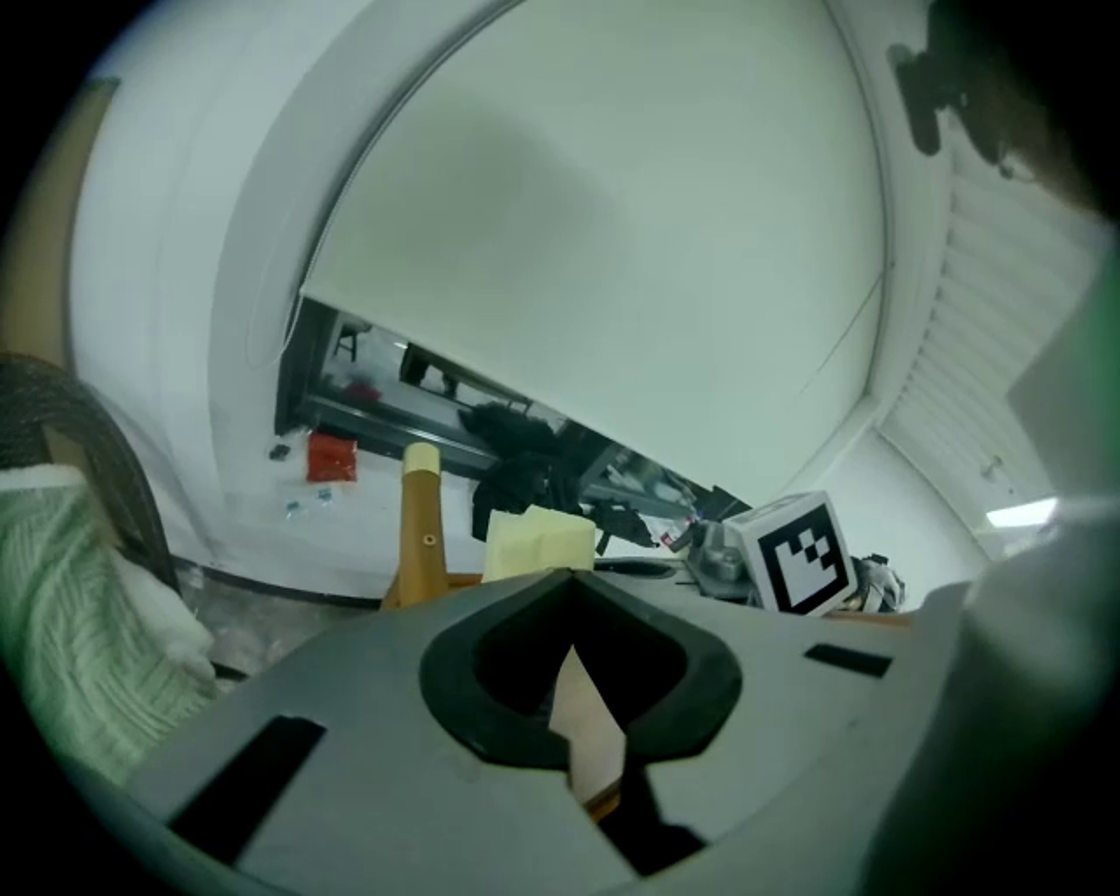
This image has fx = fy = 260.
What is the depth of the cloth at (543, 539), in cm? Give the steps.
True size ≈ 7.9 cm
Endpoints: (485, 547), (596, 533)
Size in the image = √((596 − 485)² + (547 − 533)²) = 112 px
Depth = focal length × true size ÷ size in the image = 260 × 7.9 ÷ 112 = 18.3 cm
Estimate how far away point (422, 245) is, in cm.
33.3
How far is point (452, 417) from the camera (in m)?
0.972
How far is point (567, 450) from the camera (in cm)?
101.5
